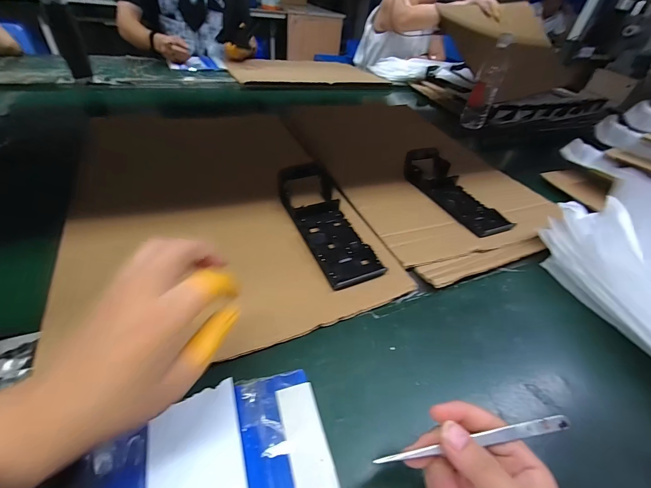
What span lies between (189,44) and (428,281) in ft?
4.851

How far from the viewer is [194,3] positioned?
1.243 meters

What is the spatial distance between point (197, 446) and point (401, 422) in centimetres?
17.1

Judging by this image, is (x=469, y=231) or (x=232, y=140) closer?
(x=469, y=231)

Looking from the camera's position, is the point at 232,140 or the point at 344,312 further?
the point at 232,140

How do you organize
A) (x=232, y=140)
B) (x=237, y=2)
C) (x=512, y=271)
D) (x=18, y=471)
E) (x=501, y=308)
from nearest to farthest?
(x=18, y=471)
(x=501, y=308)
(x=512, y=271)
(x=232, y=140)
(x=237, y=2)

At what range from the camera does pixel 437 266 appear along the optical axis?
1.323 ft

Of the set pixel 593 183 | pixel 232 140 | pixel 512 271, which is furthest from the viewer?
pixel 232 140

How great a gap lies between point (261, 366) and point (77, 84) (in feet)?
3.249

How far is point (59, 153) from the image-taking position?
0.604 metres

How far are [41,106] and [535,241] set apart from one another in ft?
4.131

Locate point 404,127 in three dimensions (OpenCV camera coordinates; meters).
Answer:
(0.235, -0.350, 0.901)

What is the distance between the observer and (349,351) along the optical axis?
12.44 inches

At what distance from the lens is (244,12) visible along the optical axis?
136.6 centimetres

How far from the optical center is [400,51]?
5.033 ft

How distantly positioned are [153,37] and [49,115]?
1.453 ft

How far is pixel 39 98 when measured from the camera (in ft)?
2.773

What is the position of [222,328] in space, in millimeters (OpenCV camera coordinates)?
(-67, 55, 197)

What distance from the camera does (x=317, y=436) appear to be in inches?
9.86

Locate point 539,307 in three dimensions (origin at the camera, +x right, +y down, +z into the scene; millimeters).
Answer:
(277, 82, 390)

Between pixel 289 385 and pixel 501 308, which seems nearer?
pixel 289 385

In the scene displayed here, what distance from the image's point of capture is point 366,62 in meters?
1.599

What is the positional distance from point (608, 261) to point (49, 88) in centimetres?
127.2
